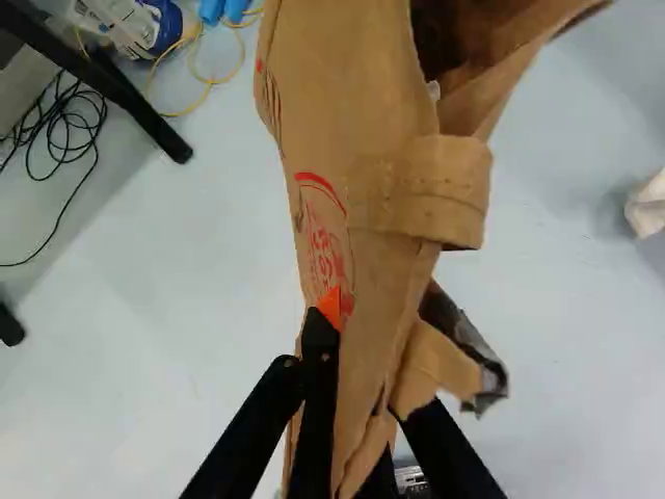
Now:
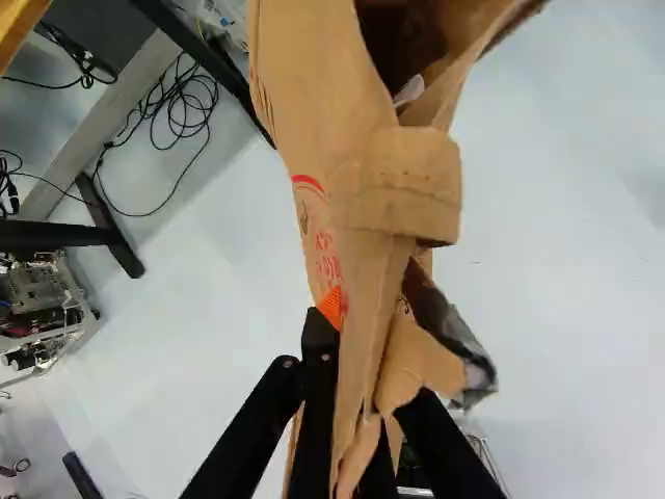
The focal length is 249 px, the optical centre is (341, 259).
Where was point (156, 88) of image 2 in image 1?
[33, 111]
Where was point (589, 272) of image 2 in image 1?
[536, 259]
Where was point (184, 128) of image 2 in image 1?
[66, 152]
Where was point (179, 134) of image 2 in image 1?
[60, 159]
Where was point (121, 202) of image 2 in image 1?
out of view
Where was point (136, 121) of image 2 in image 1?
[9, 150]
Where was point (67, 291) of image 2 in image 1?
out of view
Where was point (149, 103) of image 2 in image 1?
[23, 129]
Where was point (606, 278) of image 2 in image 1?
[553, 262]
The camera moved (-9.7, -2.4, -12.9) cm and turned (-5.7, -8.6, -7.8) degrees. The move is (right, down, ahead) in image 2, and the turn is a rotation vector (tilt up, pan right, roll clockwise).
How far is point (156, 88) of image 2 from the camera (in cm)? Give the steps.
Match in image 1: (33, 111)
Lens distortion: too large to triangulate
Depth by eye ≈ 107.7 cm
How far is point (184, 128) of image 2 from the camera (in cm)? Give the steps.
Match in image 1: (66, 152)
Lens distortion: too large to triangulate
Depth by eye ≈ 106.1 cm
